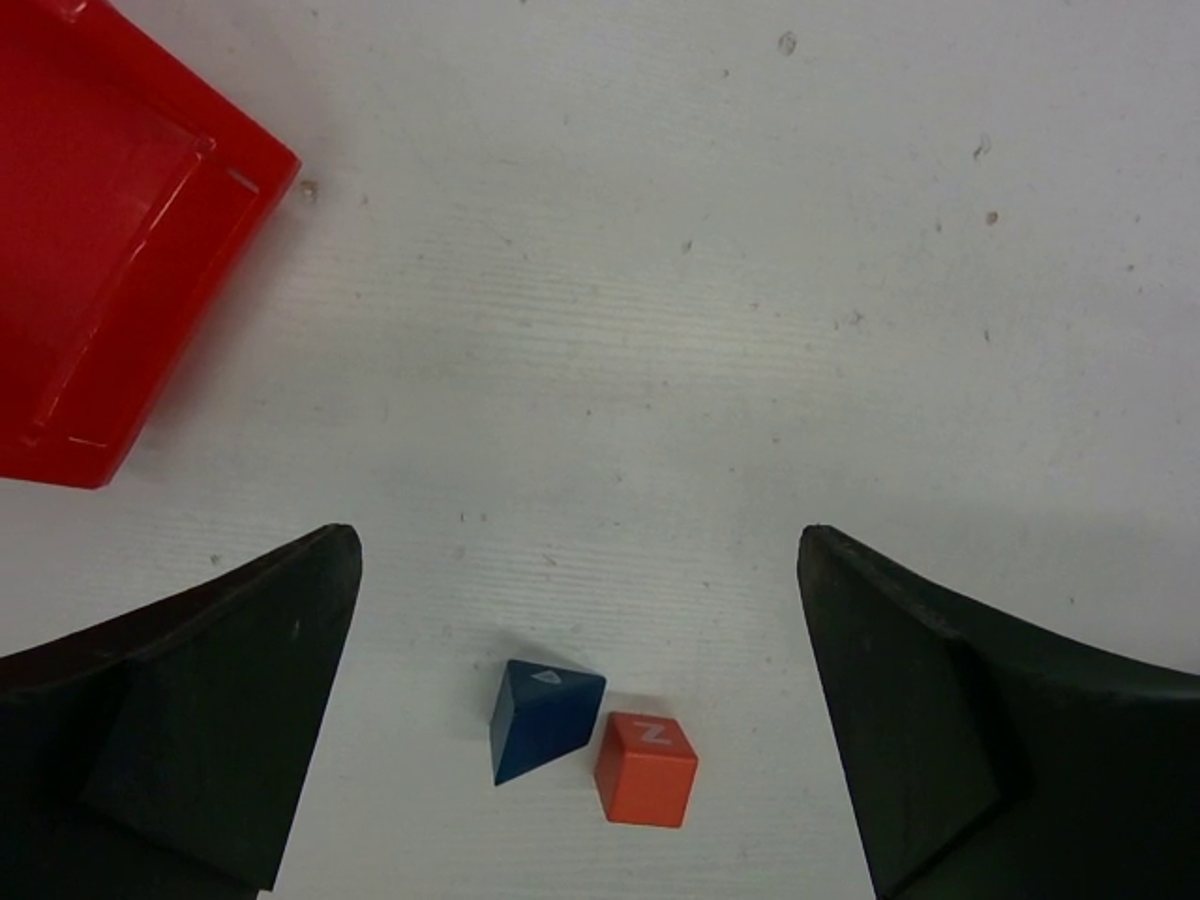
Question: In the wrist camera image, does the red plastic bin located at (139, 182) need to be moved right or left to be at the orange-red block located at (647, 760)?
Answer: right

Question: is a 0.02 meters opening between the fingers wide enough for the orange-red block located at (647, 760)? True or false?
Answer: false

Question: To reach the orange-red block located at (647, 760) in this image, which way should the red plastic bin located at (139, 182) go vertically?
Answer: down

